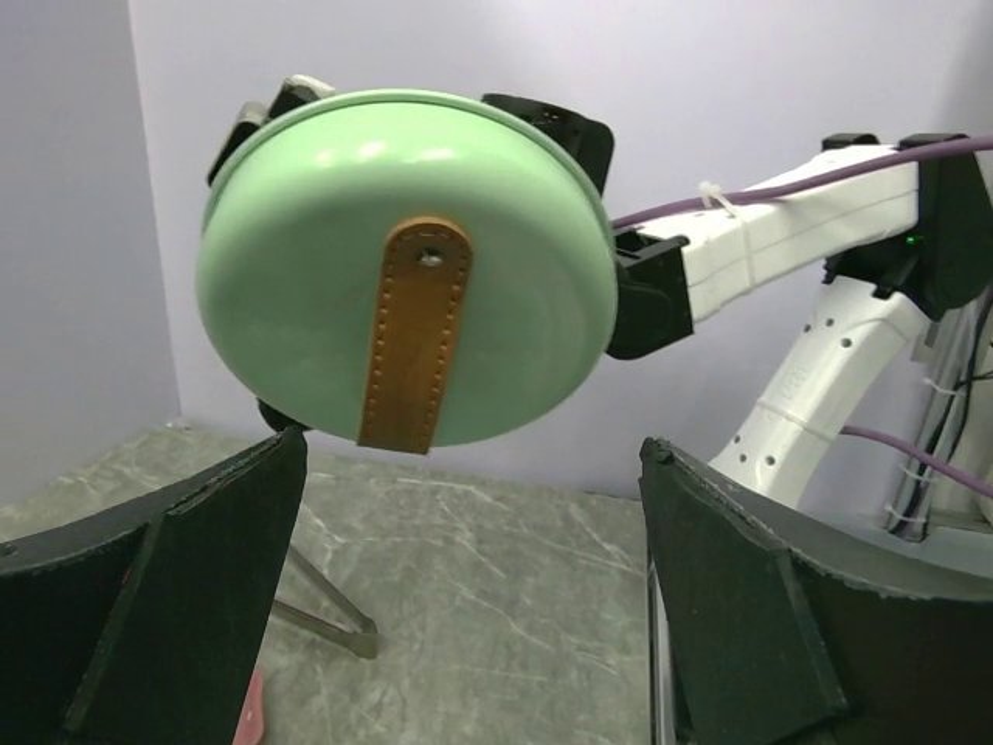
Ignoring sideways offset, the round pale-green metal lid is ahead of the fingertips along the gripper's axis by two centimetres.
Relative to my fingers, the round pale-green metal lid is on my left.
